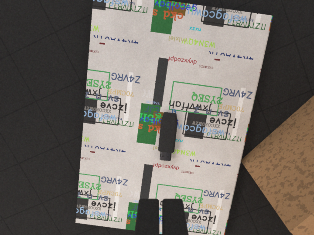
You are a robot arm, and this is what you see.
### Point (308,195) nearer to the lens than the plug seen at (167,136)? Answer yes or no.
yes

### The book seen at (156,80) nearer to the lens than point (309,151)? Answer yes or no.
no

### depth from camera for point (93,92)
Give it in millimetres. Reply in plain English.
The distance between the lens and point (93,92) is 203 millimetres.

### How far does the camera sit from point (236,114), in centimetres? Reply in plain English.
Relative to the camera, point (236,114) sits at a depth of 20.5 centimetres.

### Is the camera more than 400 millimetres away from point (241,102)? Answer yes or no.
no

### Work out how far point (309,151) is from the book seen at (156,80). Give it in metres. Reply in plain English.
From point (309,151) to the book seen at (156,80) it is 0.106 metres.

